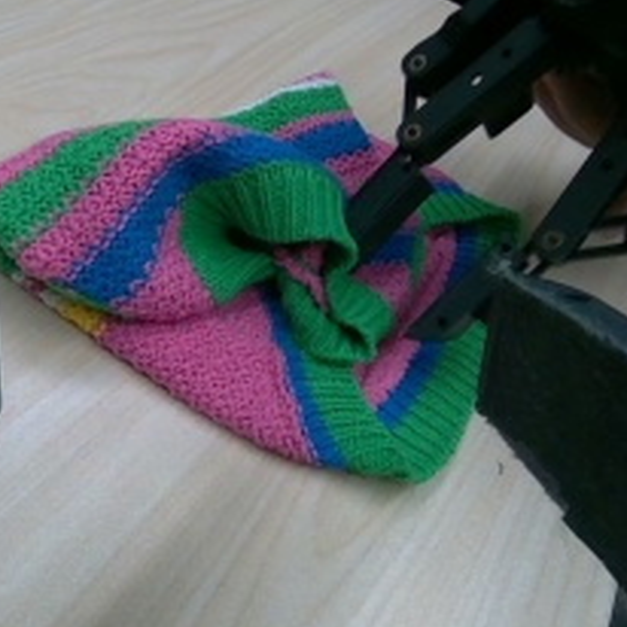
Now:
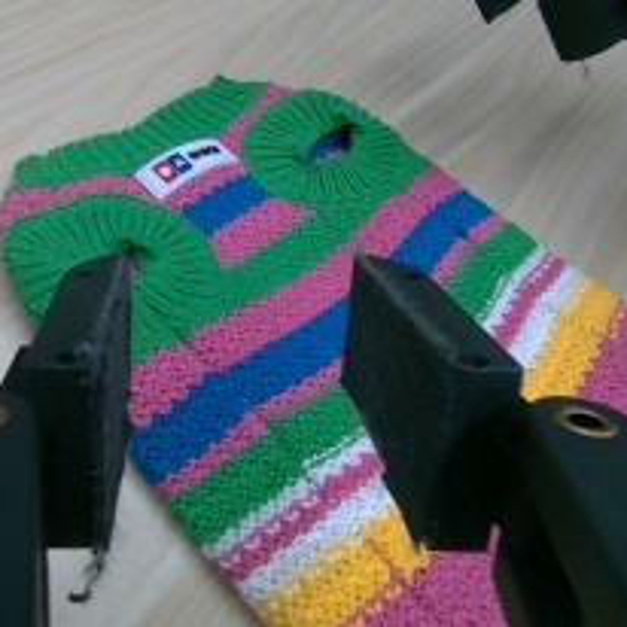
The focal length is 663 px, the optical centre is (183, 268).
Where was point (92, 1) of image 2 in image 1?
out of view
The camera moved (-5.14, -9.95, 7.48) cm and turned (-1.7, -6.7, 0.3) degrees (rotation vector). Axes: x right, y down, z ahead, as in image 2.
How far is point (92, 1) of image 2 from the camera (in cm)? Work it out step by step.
Same point in image 1: out of view, so can't triangulate
Depth ≈ 31.6 cm
